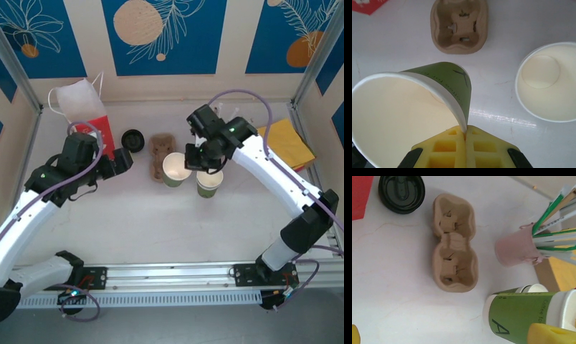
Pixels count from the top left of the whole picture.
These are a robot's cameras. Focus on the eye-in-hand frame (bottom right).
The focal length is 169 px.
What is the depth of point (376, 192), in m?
0.350
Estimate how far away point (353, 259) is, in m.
0.307
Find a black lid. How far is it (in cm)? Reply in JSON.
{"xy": [401, 189], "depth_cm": 34.9}
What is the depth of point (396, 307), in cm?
32.7
